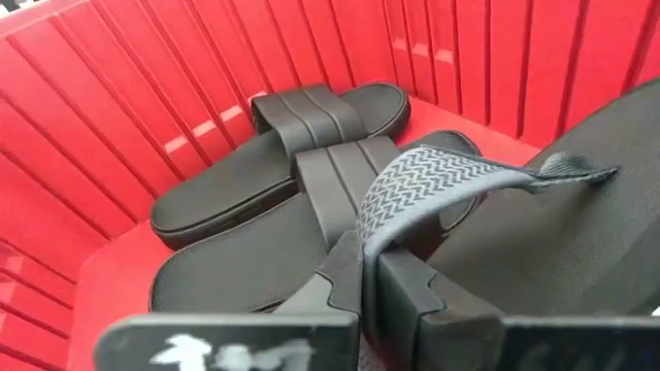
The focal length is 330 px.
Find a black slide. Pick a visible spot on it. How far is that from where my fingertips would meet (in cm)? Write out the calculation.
Where the fingertips would meet: at (364, 244), depth ≈ 10.9 cm
Black slide: at (305, 119), depth ≈ 29.2 cm
Forward = object depth − fingertip depth = 29.2 − 10.9 = 18.3 cm
Right of the fingertips ≈ -3.3 cm
Down from the fingertips ≈ -7.8 cm
Total distance = √(forward² + right² + down²) = √(18.3² + (-3.3)² + (-7.8)²) = 20.2 cm
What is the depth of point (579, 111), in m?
0.216
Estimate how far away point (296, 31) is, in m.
0.338
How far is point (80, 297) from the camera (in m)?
0.298
